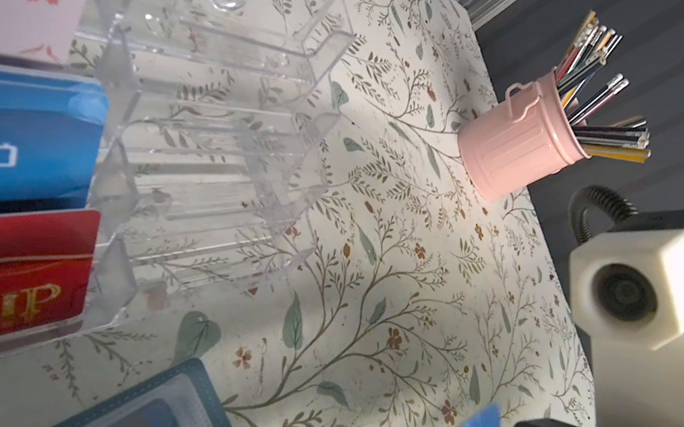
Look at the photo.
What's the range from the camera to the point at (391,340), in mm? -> 315 mm
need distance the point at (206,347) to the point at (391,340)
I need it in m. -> 0.142 m
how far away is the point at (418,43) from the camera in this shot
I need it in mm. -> 534 mm
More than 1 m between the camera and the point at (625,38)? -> No
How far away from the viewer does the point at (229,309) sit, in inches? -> 9.2 in
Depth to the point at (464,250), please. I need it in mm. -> 442 mm
